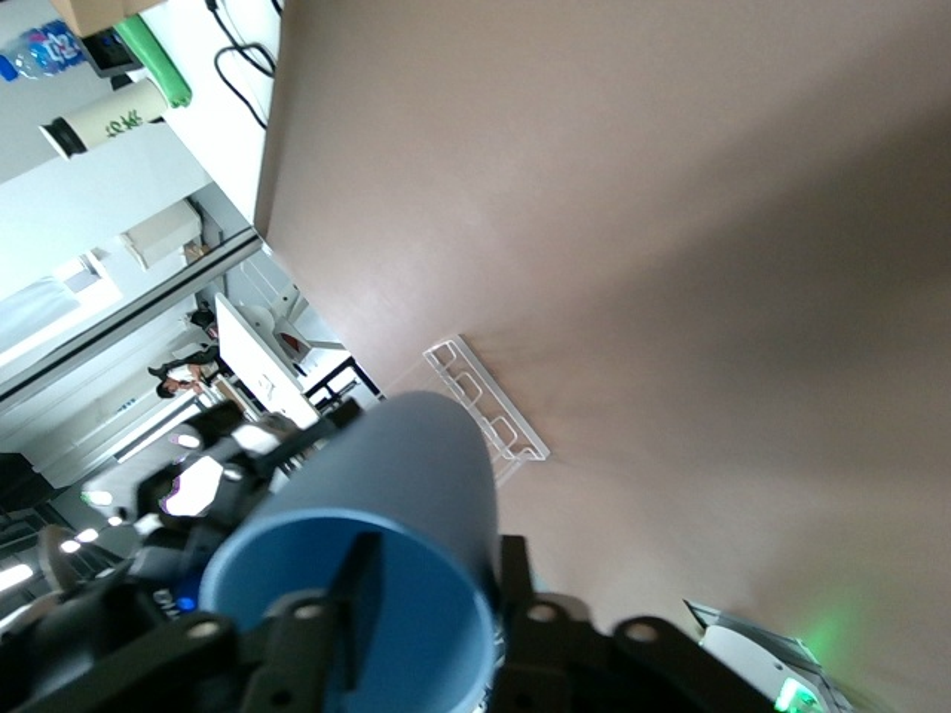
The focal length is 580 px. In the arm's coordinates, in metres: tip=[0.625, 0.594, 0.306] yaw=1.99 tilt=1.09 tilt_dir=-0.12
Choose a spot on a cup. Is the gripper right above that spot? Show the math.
Cup: at (433, 461)
Going straight down, the gripper lands at: (498, 507)
Gap right in the picture: about -0.020 m
Gap up in the picture: about 0.014 m
Picture right, in the arm's axes = (cos(yaw), sin(yaw)) = (cos(1.99), sin(1.99)) = (-0.407, 0.913)
Picture up, in the arm's axes = (-sin(yaw), cos(yaw)) = (-0.913, -0.407)
Move = gap right * picture right + gap up * picture up = -0.020 * (-0.407, 0.913) + 0.014 * (-0.913, -0.407) = (-0.005, -0.024) m
New position = tip + move = (0.625, 0.594) + (-0.005, -0.024) = (0.620, 0.570) m
Distance to move = sqrt((-0.005)^2 + (-0.024)^2) = 0.025 m
Lined up (within 0.02 m)? 0.025 >= 0.02, so no
